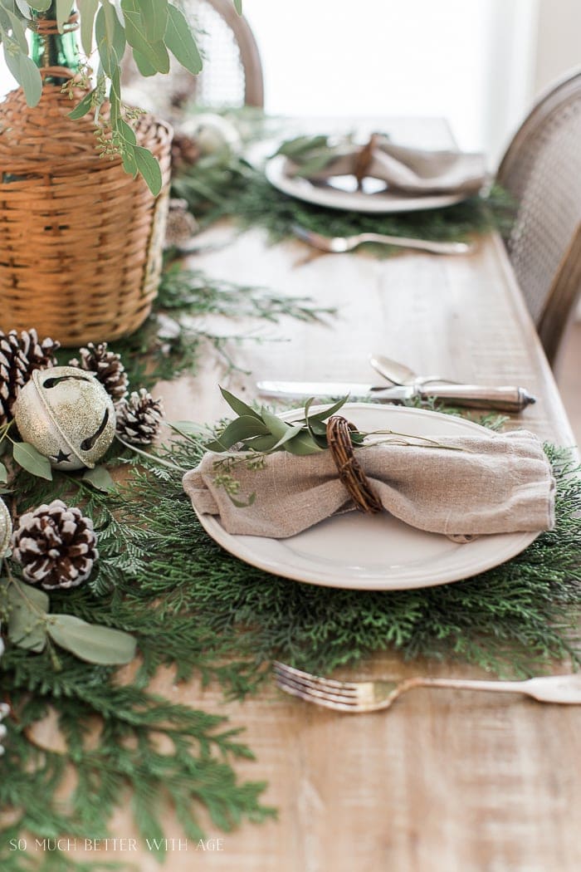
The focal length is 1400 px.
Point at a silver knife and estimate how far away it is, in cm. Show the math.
Location: (405, 391)
Endpoints: (256, 384), (533, 399)
Apparent size = sqrt((533 - 256)^2 + (399 - 384)^2) = 277 px
Physical size: about 24.6 cm
Distance = focal length * physical size / apparent size = 1400 * 24.6 / 277 = 124.3 cm
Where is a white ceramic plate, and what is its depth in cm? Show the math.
Location: (375, 534)
Endpoints: (227, 550), (538, 534)
Apparent size = sqrt((538 - 227)^2 + (550 - 534)^2) = 311 px
Physical size: about 22.6 cm
Distance = focal length * physical size / apparent size = 1400 * 22.6 / 311 = 101.7 cm
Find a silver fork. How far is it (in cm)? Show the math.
Location: (377, 238)
Endpoints: (294, 232), (473, 248)
Apparent size = sqrt((473 - 294)^2 + (248 - 232)^2) = 180 px
Physical size: about 20.6 cm
Distance = focal length * physical size / apparent size = 1400 * 20.6 / 180 = 160.2 cm
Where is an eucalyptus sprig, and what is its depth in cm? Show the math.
Location: (285, 437)
Endpoints: (205, 445), (463, 448)
Apparent size = sqrt((463 - 205)^2 + (448 - 445)^2) = 258 px
Physical size: about 19.5 cm
Distance = focal length * physical size / apparent size = 1400 * 19.5 / 258 = 105.8 cm
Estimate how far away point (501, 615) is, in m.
0.984
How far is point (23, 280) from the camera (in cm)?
124.0
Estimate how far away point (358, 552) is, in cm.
101.5
